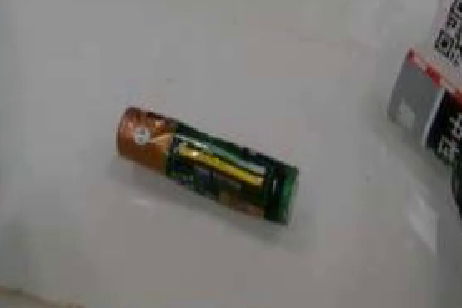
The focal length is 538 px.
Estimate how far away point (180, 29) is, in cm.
16.1
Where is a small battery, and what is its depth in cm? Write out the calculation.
Pixel: (208, 164)
Opposite edges: (117, 129), (291, 198)
Size in the image = sqrt((291 - 117)^2 + (198 - 129)^2) = 187 px
Physical size ≈ 4.2 cm
Depth = focal length * physical size / size in the image = 538 * 4.2 / 187 = 12.1 cm
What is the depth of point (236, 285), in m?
0.110
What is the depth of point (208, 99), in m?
0.143
